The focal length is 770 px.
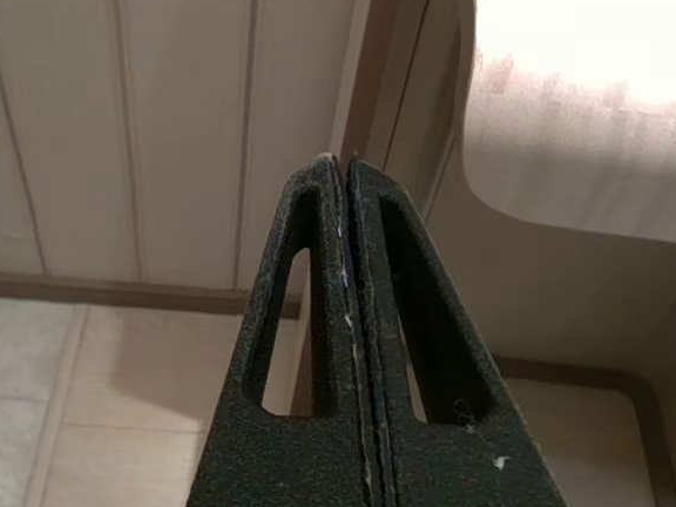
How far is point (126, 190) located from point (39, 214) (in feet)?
0.458

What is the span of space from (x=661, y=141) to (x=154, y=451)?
2.611 ft

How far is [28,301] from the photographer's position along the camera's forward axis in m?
1.029

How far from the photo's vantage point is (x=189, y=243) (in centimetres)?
102.3

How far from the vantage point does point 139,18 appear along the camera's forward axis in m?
0.712

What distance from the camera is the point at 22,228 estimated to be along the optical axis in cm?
99.9

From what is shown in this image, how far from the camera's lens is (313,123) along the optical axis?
82.9 centimetres

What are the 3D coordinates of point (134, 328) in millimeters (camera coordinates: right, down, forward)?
(-280, 101, 1019)

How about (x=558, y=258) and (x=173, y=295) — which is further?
(x=173, y=295)

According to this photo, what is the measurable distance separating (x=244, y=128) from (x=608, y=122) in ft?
1.997

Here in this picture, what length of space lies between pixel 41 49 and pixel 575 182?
628 mm

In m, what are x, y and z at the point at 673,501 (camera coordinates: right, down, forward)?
(0.448, 0.335, 1.085)

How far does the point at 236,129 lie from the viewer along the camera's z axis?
840 millimetres

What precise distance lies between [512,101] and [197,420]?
2.598 ft

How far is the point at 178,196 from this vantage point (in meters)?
0.937

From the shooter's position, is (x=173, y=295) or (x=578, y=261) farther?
(x=173, y=295)

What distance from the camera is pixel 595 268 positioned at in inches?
38.31

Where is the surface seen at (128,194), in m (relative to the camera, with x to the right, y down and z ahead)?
(-0.266, -0.074, 0.934)

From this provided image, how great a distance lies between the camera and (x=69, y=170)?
2.957 feet

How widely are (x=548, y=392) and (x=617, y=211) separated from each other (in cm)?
90.5
